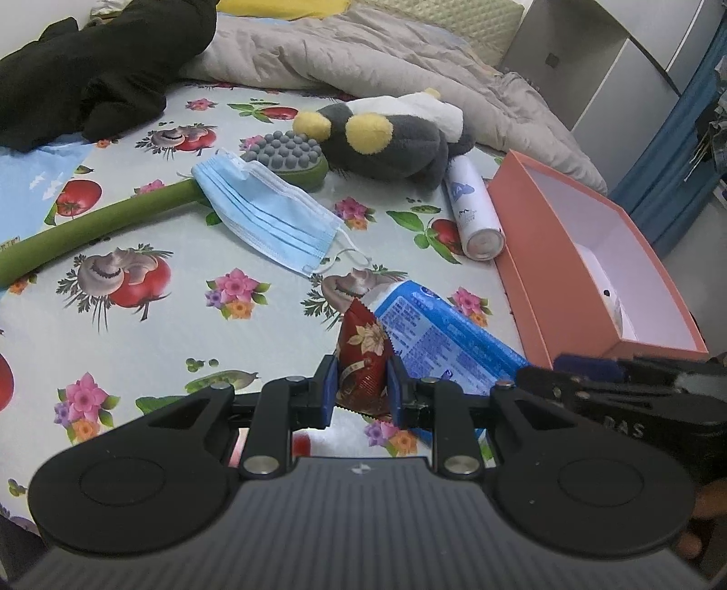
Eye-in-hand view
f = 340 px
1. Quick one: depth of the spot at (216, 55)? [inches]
about 20.9 in
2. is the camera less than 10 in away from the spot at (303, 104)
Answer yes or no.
no
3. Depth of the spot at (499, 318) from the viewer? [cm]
about 38.1 cm
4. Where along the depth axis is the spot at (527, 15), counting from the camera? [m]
about 1.373 m
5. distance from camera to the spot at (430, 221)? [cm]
about 46.2 cm
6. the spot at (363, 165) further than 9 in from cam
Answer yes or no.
yes
